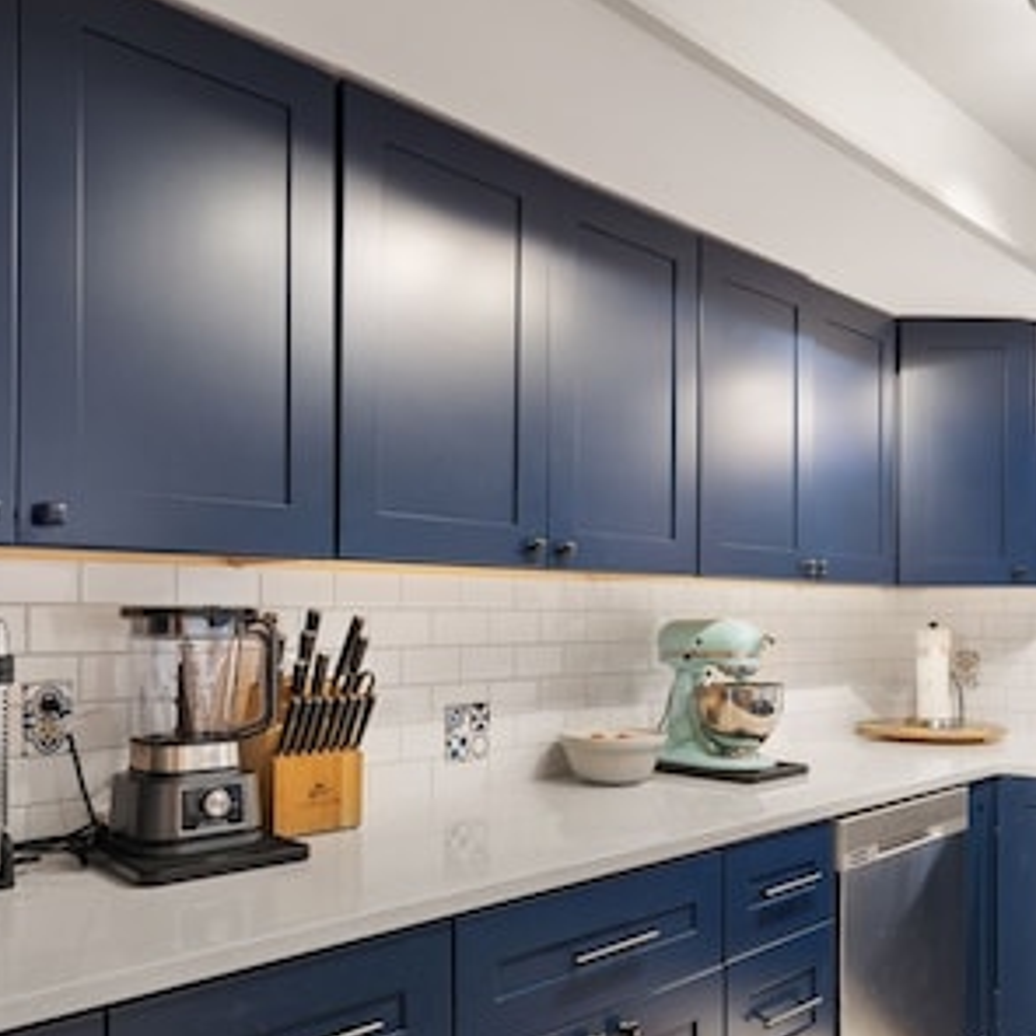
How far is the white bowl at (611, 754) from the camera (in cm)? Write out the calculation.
Edges: (558, 747), (661, 747)
True size ≈ 23.7 cm
Apparent size = 661 − 558 = 103 px
Focal length ≈ 1060 px
Depth = focal length × true size / apparent size = 1060 × 23.7 / 103 = 243.9 cm
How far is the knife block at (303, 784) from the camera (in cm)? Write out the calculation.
Edges: (245, 763), (365, 763)
True size ≈ 21.0 cm
Apparent size = 365 − 245 = 120 px
Depth = focal length × true size / apparent size = 1060 × 21.0 / 120 = 185.5 cm
